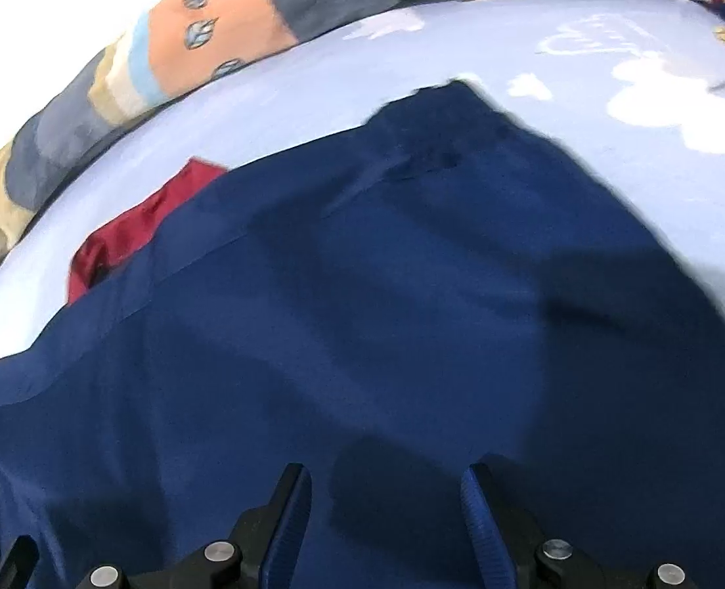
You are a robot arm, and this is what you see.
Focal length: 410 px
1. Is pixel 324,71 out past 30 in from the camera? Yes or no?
No
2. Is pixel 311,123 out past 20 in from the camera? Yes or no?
No
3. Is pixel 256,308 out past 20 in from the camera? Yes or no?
No
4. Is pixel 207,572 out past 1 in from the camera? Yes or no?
Yes
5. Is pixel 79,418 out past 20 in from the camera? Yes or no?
No
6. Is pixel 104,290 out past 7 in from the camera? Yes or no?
Yes
